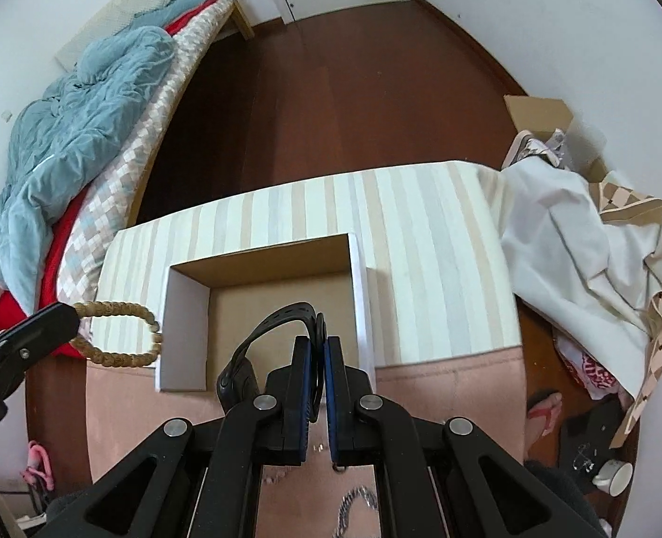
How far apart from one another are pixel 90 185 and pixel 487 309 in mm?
746

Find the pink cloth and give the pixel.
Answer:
(436, 388)

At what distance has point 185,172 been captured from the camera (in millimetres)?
1079

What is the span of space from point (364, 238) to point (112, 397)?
1.309 feet

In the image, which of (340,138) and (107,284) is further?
(340,138)

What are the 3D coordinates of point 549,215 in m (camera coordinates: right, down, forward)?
(0.474, -0.115, 0.488)

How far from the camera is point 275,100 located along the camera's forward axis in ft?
3.682

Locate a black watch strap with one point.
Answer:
(267,327)

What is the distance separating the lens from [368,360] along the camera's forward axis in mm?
180

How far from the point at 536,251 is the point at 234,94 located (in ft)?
4.791

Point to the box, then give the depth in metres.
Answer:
[166,327], 0.229 metres

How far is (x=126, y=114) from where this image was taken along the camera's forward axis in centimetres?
49.5

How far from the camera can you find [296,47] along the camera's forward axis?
1.309 m

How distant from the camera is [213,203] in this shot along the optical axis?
35.6 cm

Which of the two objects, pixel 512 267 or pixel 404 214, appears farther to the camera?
pixel 512 267

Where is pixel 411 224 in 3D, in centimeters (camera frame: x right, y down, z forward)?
(8.1, -4.5, 28.2)

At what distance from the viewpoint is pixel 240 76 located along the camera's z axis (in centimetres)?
130.7

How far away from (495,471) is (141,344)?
0.390 m

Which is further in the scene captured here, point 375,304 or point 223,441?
point 375,304

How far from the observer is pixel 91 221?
42.7 cm
